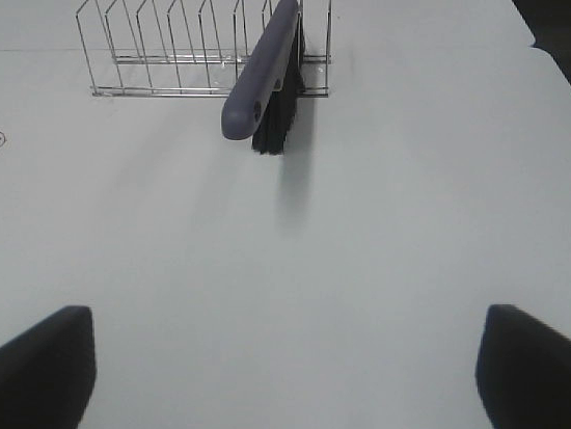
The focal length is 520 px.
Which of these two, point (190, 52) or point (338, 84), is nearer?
point (338, 84)

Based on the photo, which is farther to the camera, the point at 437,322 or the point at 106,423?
the point at 437,322

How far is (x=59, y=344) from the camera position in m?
0.102

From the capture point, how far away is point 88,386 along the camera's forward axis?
117mm

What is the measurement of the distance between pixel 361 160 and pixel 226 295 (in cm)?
22.1

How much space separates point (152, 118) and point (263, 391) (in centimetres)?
37.6

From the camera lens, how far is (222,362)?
403 millimetres

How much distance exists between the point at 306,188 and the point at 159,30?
1.338 ft

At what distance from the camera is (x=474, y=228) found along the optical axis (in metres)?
0.493

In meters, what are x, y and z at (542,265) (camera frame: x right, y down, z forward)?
(0.226, 0.045, 0.461)

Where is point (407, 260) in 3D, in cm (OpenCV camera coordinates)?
(11.0, 4.1, 46.8)

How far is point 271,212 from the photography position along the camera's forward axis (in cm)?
51.4

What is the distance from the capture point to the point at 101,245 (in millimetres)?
490

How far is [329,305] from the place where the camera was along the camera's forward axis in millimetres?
437

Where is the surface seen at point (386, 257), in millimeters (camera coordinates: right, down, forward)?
(92, 39, 471)

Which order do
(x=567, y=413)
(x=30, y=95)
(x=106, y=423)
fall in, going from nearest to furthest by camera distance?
(x=567, y=413) < (x=106, y=423) < (x=30, y=95)

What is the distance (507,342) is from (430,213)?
412 mm

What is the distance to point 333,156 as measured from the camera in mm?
572

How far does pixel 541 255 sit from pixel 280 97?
29.3cm

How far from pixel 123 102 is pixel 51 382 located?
0.605m

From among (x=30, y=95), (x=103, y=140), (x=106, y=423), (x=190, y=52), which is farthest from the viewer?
(x=190, y=52)

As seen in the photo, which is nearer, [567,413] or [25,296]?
[567,413]

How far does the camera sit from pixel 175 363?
40.5cm
